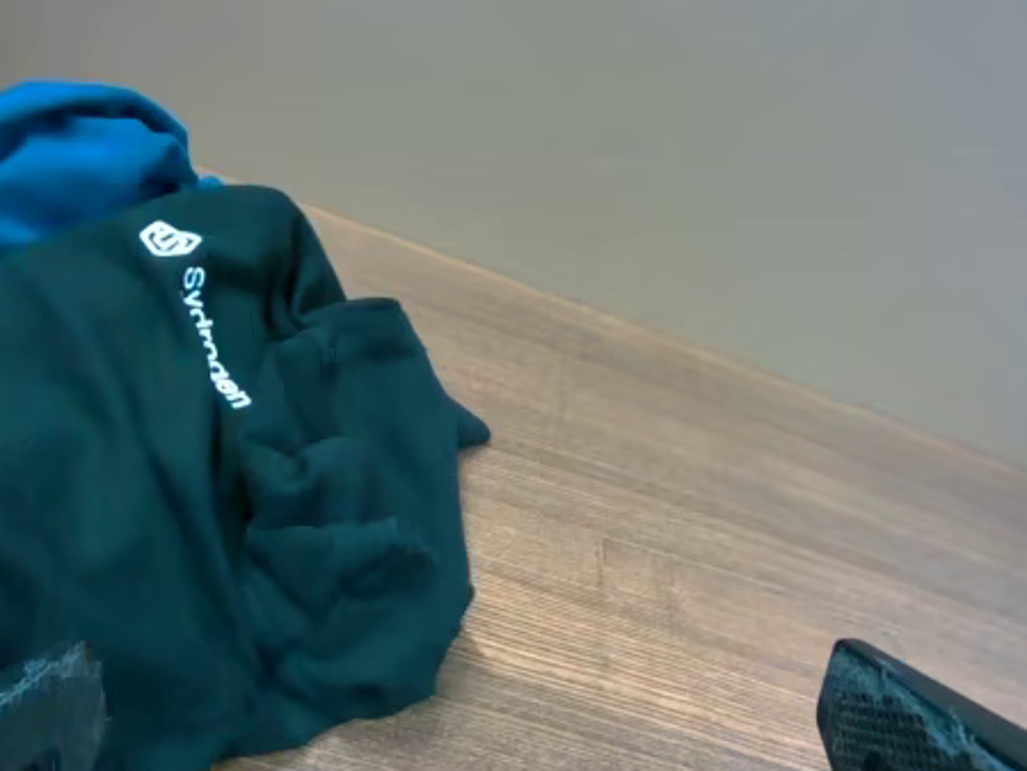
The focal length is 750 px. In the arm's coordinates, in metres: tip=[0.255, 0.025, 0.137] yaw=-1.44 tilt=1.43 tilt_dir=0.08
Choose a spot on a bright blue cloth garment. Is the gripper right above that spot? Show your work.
Bright blue cloth garment: at (67, 149)
Spot straight below the gripper: below the picture
Error right in the picture ≈ -0.161 m
Error up in the picture ≈ 0.266 m
Picture right, in the arm's axes = (cos(yaw), sin(yaw)) = (cos(-1.44), sin(-1.44)) = (0.130, -0.991)
Picture up, in the arm's axes = (-sin(yaw), cos(yaw)) = (0.991, 0.130)
Move = error right × picture right + error up × picture up = -0.161 × (0.130, -0.991) + 0.266 × (0.991, 0.130) = (0.243, 0.194) m
Goal = tip + move = (0.255, 0.025) + (0.243, 0.194) = (0.498, 0.219) m
Distance to move = √(0.243² + 0.194²) = 0.311 m
Lined up (within 0.02 m)? 0.311 ≥ 0.02, so no
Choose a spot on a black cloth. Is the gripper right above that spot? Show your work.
Black cloth: at (124, 465)
Spot straight below the gripper: below the picture
Error right in the picture ≈ -0.079 m
Error up in the picture ≈ 0.119 m
Picture right, in the arm's axes = (cos(yaw), sin(yaw)) = (cos(-1.44), sin(-1.44)) = (0.130, -0.991)
Picture up, in the arm's axes = (-sin(yaw), cos(yaw)) = (0.991, 0.130)
Move = error right × picture right + error up × picture up = -0.079 × (0.130, -0.991) + 0.119 × (0.991, 0.130) = (0.108, 0.094) m
Goal = tip + move = (0.255, 0.025) + (0.108, 0.094) = (0.363, 0.119) m
Distance to move = √(0.108² + 0.094²) = 0.143 m
Lined up (within 0.02 m)? 0.143 ≥ 0.02, so no
